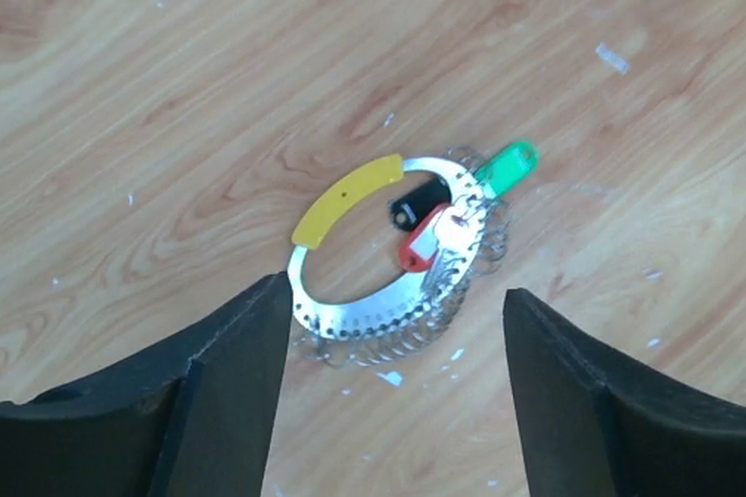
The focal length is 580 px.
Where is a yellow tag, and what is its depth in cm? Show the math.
Location: (347, 198)
Edge pixels: (292, 242), (400, 155)
Apparent size = √((400 - 292)² + (242 - 155)²) = 139 px
Real size ≈ 8.3 cm
Distance from the camera = focal length · real size / apparent size = 580 · 8.3 / 139 = 34.6 cm
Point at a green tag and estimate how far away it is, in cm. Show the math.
Location: (509, 167)
Edge pixels: (496, 152), (520, 181)
Apparent size = √((520 - 496)² + (181 - 152)²) = 38 px
Real size ≈ 2.3 cm
Distance from the camera = focal length · real size / apparent size = 580 · 2.3 / 38 = 35.1 cm
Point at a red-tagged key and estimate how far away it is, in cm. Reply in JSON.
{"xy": [425, 241], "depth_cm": 34.7}
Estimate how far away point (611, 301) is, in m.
0.36
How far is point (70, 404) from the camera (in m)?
0.07
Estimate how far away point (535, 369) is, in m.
0.11
